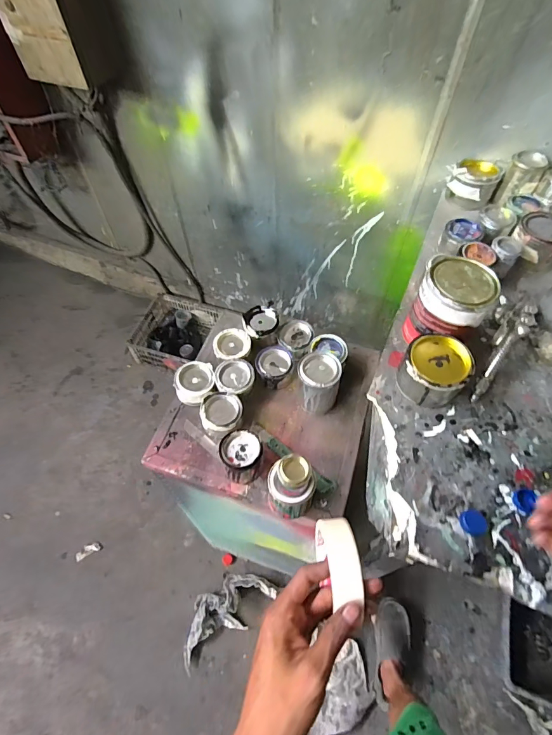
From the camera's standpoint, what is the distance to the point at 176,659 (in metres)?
1.203

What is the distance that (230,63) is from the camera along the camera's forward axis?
0.930 m

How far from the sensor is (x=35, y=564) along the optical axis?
4.450ft

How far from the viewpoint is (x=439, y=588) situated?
1.304 meters

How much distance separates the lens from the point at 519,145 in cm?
83.5

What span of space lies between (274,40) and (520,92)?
527 millimetres

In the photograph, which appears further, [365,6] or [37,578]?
[37,578]

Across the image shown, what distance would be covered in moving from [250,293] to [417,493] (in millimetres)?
1252

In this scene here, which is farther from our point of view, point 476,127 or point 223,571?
point 223,571

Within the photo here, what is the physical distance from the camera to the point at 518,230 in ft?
2.537

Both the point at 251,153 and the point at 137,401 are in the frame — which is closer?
the point at 251,153

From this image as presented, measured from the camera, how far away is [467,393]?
2.060ft

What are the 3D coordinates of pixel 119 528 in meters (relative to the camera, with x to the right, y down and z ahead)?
(-0.568, 0.586, 1.408)

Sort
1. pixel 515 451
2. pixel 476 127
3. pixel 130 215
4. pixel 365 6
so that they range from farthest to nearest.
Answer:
pixel 130 215 → pixel 476 127 → pixel 365 6 → pixel 515 451

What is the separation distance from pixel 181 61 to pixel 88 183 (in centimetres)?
73.5

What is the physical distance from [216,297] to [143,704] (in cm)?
145.1

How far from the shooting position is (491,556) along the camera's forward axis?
0.503 metres

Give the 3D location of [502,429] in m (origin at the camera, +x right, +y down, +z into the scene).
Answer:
(0.352, 0.097, 0.603)

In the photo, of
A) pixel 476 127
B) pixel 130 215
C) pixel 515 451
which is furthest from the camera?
pixel 130 215

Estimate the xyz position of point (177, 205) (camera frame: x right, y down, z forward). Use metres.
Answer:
(-0.354, -0.581, 1.390)

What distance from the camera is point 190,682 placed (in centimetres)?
115.8

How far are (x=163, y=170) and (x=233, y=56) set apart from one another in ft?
1.517

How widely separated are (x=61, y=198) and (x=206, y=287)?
0.692 m
